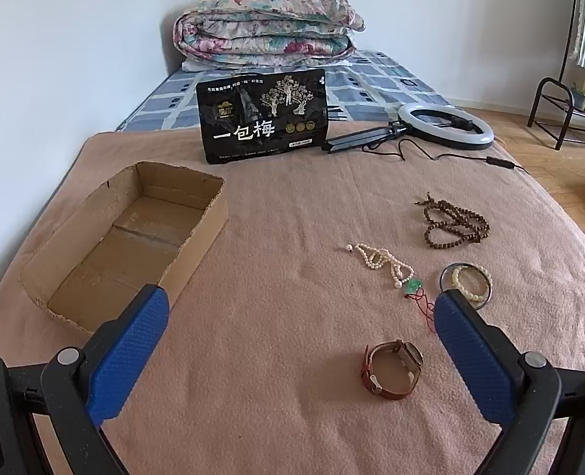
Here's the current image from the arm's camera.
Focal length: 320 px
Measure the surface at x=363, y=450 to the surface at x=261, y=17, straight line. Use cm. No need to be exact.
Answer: 126
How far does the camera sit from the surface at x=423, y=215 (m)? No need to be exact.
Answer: 0.45
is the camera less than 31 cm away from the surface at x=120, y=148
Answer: No.
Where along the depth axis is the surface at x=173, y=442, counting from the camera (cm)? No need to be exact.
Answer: 23
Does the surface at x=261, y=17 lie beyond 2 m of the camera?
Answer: No.
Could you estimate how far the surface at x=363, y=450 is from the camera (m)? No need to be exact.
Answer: 0.23
